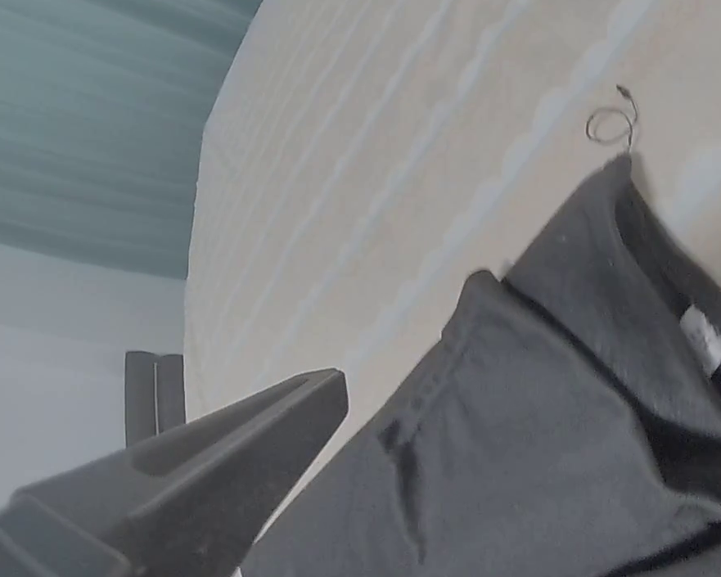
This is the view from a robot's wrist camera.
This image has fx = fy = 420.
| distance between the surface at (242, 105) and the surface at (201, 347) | 48.8 cm |
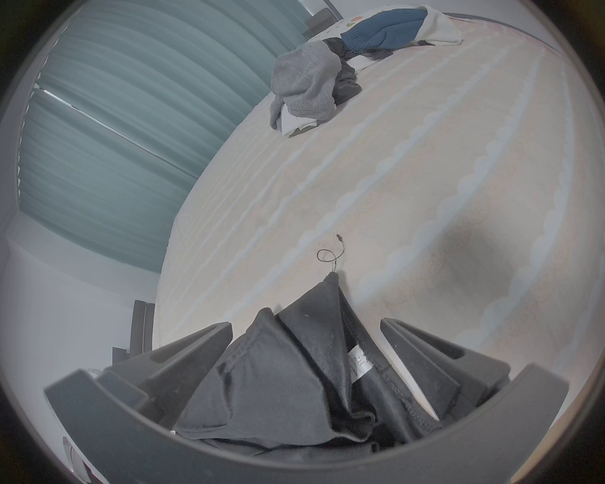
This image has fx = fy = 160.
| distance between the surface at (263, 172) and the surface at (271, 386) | 33.7 cm |
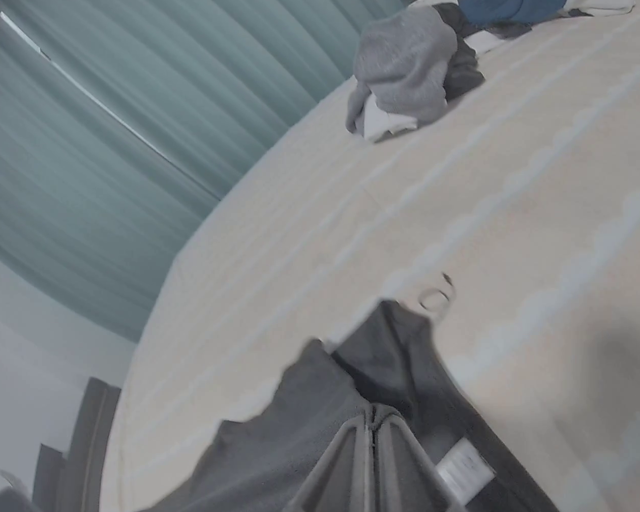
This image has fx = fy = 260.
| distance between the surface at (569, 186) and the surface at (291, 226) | 32.5 cm |
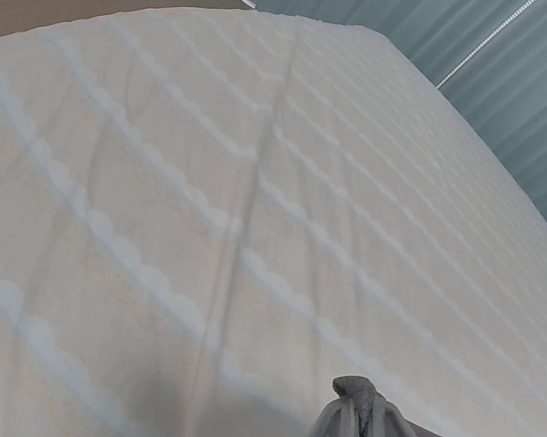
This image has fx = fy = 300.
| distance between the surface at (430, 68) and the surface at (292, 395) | 154.0 cm |
